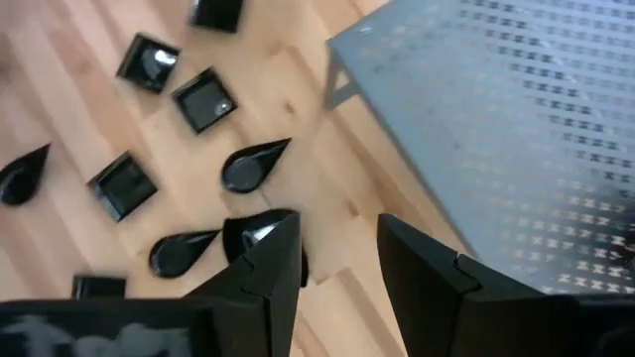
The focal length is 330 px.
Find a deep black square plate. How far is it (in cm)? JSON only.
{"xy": [122, 186], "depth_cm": 38.5}
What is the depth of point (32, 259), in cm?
38.4
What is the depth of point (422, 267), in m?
0.074
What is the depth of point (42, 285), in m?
0.381
